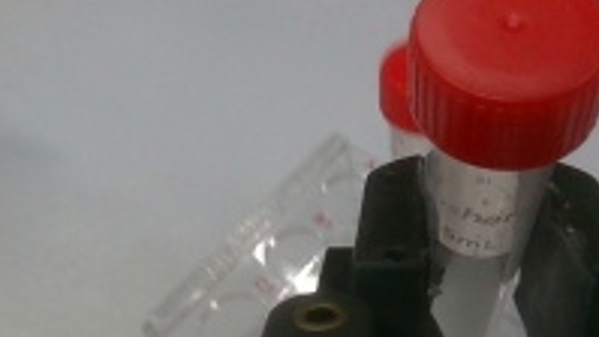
Operator: Which lies at the greater depth: pixel x=558, y=206 or pixel x=332, y=73?
Robot: Pixel x=332, y=73, it's more distant.
Operator: What's the range from the camera to pixel x=579, y=314? (in centimeters)
Robot: I'd say 7.0 centimetres.
Operator: What distance separates pixel x=85, y=154 from the camera? (in centimeters)
Robot: Approximately 30.4 centimetres.
Operator: how far apart pixel x=85, y=154 and pixel x=332, y=73
(in centimeters)
Robot: Roughly 11.7 centimetres.
Operator: What is the Euclidean distance between pixel x=194, y=293 and pixel x=579, y=314? (in centimeters)
Robot: About 11.3 centimetres, straight-line.
